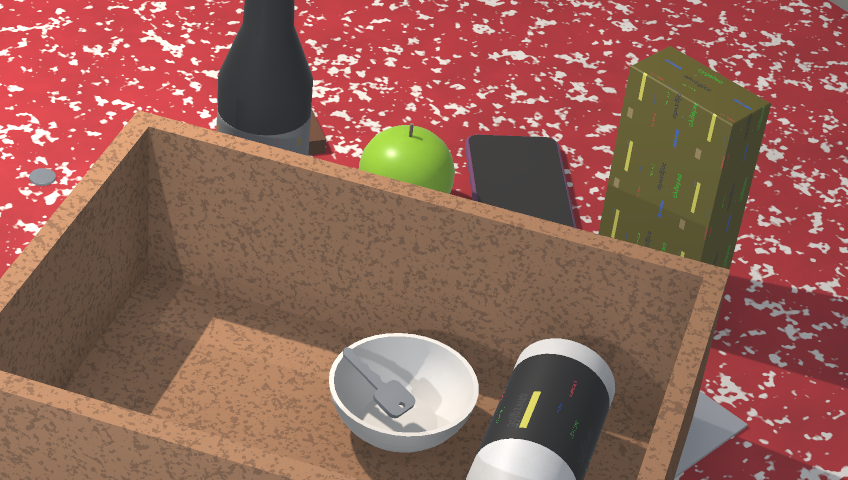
How far is the box at (x=683, y=159) from where the picture was taken? A rough figure will do.
approx. 117 centimetres

For the key at (x=383, y=391) and the coin at (x=42, y=177), whose distance to the camera is larger?
the coin

Which sits closer to the camera, point (x=114, y=477) or the bowl at (x=421, y=375), in this frame?
point (x=114, y=477)

Checking: how far is point (x=113, y=125) from my camera right now? A rough figure will do.
approx. 137 centimetres

Out of point (x=20, y=257) and point (x=541, y=21), which is closer in?
point (x=20, y=257)

what depth is point (x=264, y=263) at
A rough figure will do.
approx. 120 centimetres

